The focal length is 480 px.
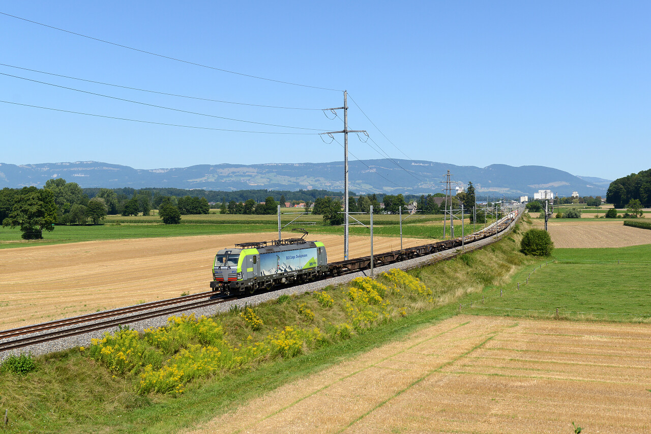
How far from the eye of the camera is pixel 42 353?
21.4m

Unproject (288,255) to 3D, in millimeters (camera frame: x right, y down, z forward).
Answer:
(-3116, 3179, 39844)

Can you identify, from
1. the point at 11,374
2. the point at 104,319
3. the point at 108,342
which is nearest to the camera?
the point at 11,374

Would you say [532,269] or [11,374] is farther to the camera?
[532,269]

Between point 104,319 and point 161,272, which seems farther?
point 161,272

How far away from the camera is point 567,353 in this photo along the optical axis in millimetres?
27281

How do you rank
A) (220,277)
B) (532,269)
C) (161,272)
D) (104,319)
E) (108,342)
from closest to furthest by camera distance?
(108,342) → (104,319) → (220,277) → (161,272) → (532,269)

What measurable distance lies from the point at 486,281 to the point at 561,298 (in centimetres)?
1229

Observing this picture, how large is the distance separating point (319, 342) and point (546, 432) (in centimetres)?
1504

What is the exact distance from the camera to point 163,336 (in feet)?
80.1

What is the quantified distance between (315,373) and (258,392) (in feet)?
12.2

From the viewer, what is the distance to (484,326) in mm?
34781

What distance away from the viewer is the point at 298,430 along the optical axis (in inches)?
690

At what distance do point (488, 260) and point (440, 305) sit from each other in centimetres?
3305

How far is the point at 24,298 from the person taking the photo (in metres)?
42.4

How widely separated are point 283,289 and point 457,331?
13.9 meters

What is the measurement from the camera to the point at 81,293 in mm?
45062

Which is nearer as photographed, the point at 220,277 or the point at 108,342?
the point at 108,342

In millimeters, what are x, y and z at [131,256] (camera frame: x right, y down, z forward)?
(-31628, 6483, 78125)

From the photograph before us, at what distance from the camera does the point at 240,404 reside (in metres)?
20.1

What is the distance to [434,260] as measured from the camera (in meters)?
58.8

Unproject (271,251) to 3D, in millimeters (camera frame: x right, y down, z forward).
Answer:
(-4213, 2715, 37531)

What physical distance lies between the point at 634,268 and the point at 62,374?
231ft
